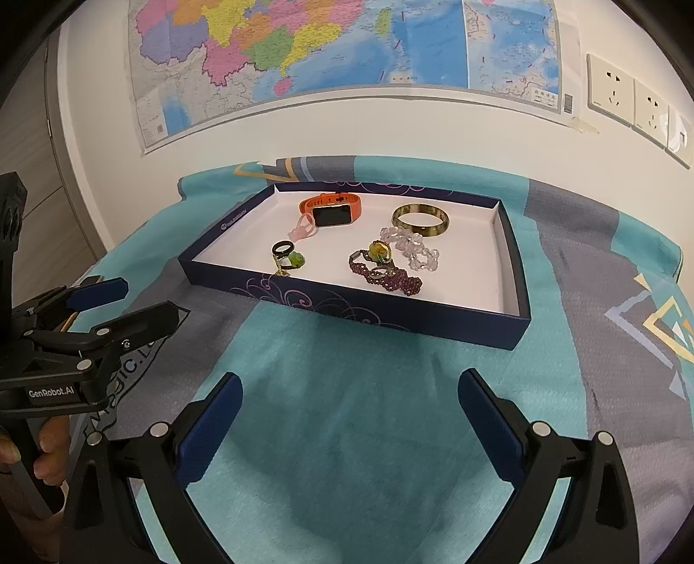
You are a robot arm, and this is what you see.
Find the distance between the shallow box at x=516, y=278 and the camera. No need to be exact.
17 centimetres
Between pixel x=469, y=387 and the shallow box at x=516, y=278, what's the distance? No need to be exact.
12 centimetres
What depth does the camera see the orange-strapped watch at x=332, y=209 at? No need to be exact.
27 centimetres
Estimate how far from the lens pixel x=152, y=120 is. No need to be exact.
41 centimetres
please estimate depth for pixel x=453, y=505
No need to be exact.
9 centimetres
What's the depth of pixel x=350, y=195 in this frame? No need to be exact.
31 centimetres
